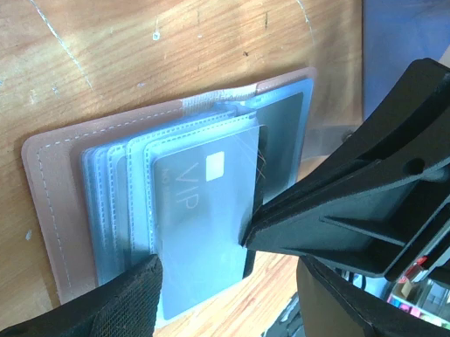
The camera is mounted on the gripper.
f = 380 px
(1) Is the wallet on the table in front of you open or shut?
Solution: Open
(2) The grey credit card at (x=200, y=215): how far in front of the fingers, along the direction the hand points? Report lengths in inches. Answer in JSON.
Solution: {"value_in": 0.7}
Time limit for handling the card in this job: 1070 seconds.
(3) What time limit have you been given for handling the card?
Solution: My time limit for handling the card is 1070 seconds.
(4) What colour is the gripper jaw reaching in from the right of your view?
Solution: Black
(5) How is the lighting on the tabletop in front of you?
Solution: Bright and even
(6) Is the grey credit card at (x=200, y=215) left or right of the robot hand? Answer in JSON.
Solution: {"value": "left"}
